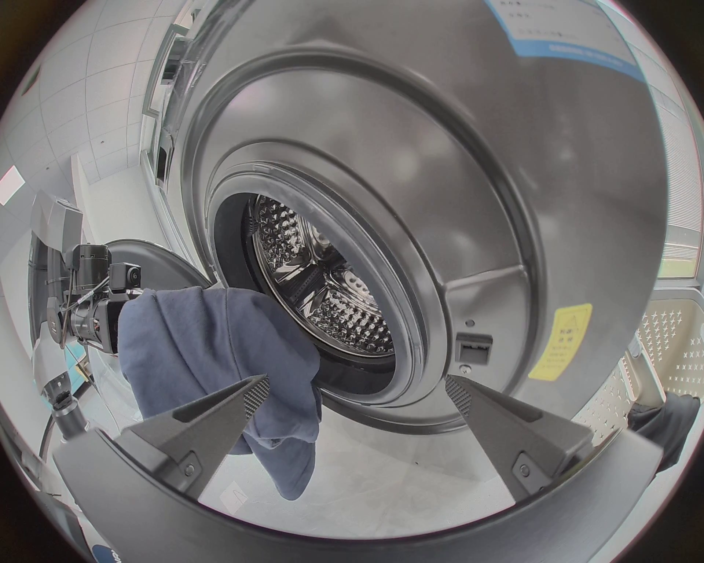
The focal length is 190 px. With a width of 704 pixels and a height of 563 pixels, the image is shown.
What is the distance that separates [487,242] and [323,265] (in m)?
0.52

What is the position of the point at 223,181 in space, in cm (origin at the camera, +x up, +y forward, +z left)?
(9.7, 14.9, 12.4)

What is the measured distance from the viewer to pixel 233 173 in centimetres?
13.4

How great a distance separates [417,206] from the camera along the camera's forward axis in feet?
0.27

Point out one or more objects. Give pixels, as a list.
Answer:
- dark garment [672,425]

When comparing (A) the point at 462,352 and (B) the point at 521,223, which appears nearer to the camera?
(B) the point at 521,223

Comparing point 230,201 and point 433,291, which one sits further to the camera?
point 230,201

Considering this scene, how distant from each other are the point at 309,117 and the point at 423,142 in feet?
0.21

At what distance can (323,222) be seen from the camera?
109 mm

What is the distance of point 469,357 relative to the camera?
0.10 meters

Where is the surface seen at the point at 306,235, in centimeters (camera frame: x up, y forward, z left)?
(13.1, 53.6, 13.1)

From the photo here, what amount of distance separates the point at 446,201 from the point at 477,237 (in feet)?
0.07

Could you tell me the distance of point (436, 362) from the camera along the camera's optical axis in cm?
12.4

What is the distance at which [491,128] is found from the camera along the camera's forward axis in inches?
1.74

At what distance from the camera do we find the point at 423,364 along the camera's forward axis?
0.13 m

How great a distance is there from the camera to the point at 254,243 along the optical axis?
1.000 feet

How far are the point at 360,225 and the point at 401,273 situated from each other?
0.04 metres
